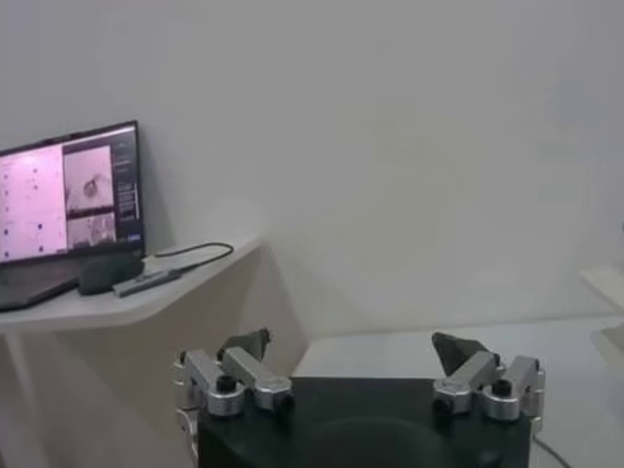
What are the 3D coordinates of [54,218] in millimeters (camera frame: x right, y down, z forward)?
(-538, -33, 902)

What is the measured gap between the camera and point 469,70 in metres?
0.665

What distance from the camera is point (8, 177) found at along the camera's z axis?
96.1 cm

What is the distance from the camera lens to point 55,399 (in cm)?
102.2

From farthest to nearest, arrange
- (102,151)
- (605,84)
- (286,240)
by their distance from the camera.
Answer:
1. (102,151)
2. (286,240)
3. (605,84)

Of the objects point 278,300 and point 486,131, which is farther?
point 278,300

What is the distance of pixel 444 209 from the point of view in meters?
0.702

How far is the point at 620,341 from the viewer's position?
328mm

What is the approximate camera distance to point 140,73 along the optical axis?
0.860 metres

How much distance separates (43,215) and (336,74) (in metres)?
0.677

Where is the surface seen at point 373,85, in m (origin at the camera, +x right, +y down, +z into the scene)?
(0.105, -0.253, 0.716)

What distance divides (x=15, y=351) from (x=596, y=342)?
1171 mm

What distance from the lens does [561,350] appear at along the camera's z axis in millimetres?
571

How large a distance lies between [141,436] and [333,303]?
563 millimetres

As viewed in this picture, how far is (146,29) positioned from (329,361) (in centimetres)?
72.3

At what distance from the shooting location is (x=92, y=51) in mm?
891

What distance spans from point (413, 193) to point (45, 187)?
77.2 centimetres

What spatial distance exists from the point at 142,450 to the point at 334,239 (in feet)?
2.196

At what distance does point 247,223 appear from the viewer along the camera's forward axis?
0.821 meters

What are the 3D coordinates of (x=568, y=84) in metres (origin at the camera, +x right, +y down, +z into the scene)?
(0.394, -0.229, 0.621)

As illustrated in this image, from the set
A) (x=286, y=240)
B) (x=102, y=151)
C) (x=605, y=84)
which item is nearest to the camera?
(x=605, y=84)

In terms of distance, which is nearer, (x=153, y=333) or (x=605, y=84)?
(x=605, y=84)
